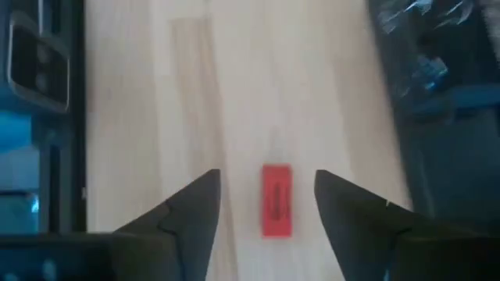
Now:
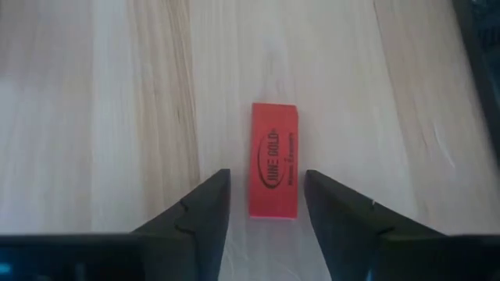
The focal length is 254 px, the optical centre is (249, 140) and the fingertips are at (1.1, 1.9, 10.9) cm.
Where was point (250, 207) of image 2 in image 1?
[263, 230]
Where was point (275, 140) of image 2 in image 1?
[278, 191]
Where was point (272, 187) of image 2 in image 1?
[276, 219]
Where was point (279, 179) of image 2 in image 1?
[281, 215]
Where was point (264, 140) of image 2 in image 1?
[270, 189]
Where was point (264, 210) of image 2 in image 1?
[272, 232]
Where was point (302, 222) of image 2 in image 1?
[295, 239]
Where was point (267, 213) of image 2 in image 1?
[274, 234]
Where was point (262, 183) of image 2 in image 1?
[270, 217]
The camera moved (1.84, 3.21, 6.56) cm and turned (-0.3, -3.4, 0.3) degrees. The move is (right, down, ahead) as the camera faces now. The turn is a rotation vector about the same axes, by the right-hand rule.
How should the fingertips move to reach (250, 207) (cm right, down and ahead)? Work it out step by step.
Same point in image 1: (263, 230)
Lens distortion: small
Without the rotation = (263, 230) rotated by (0.3, 3.4, -0.3) degrees = (279, 229)
Disparity in x = 279 - 250 = 29 px
Pixels from centre = 279 - 249 = 30 px
Depth = (focal length * move right - pixels from centre * move ahead) / disparity = (254 * 1.84 - 30 * 6.56) / 29 = (467.36 - 196.8) / 29 = 270.56 / 29 = 9.3 cm
Right of the camera = (x - centre x) * depth / focal length = (250 - 249) * 9.3 / 254 = 0.0 cm
Down from the camera = (y - centre y) * depth / focal length = (207 - 140) * 9.3 / 254 = 2.5 cm
From the fingertips = (right, down, depth) - fingertips = (0.0, 2.5, 9.3) - (1.1, 1.9, 10.9) = (-1.1, 0.6, -1.6) cm
Would the fingertips close on that exact spot? yes
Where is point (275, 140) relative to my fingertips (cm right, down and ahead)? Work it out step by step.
Same point in image 1: (278, 191)
Lens distortion: small
Without the rotation = (278, 191) rotated by (0.3, 3.4, -0.3) degrees = (294, 190)
Disparity in y = 190 - 140 = 50 px
Pixels from centre = 190 - 140 = 50 px
Depth = (focal length * move down - pixels from centre * move ahead) / disparity = (254 * 3.21 - 50 * 6.56) / 50 = (815.34 - 328) / 50 = 487.34 / 50 = 9.7 cm
Right of the camera = (x - centre x) * depth / focal length = (275 - 249) * 9.7 / 254 = 1.0 cm
Down from the camera = (y - centre y) * depth / focal length = (140 - 140) * 9.7 / 254 = 0.0 cm
From the fingertips = (right, down, depth) - fingertips = (1.0, 0.0, 9.7) - (1.1, 1.9, 10.9) = (-0.1, -1.9, -1.2) cm
Would the fingertips close on that exact spot? no
